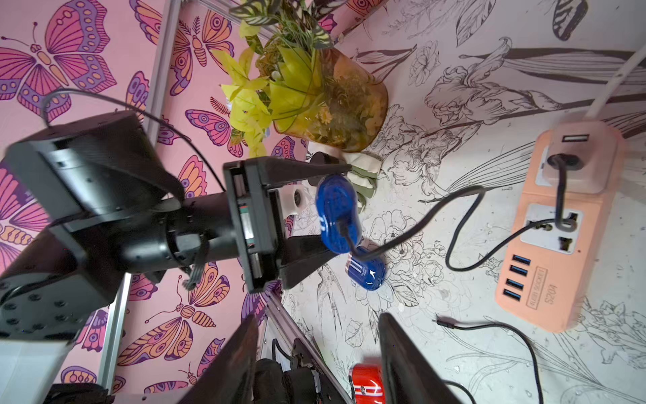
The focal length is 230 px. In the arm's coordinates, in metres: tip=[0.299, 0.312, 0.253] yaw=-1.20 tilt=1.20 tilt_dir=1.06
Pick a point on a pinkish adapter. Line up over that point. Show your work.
Pinkish adapter: pixel (580, 167)
Going straight down, the gripper lands at: (524, 307)
Offset right in the image ≈ 0.066 m
Offset up in the image ≈ 0.086 m
Image right, in the arm's axes = (cos(yaw), sin(yaw)) = (cos(-1.20), sin(-1.20)) = (0.362, -0.932)
Image up, in the arm's axes = (-sin(yaw), cos(yaw)) = (0.932, 0.362)
Move = offset right × image right + offset up × image up = 0.066 × (0.362, -0.932) + 0.086 × (0.932, 0.362) = (0.104, -0.030) m
Goal = tip + move = (0.299, 0.312) + (0.104, -0.030) = (0.403, 0.282) m
Distance to move = √(0.104² + (-0.030)²) = 0.108 m
Lined up before the move (within 0.02 m)? 0.108 ≥ 0.02, so no
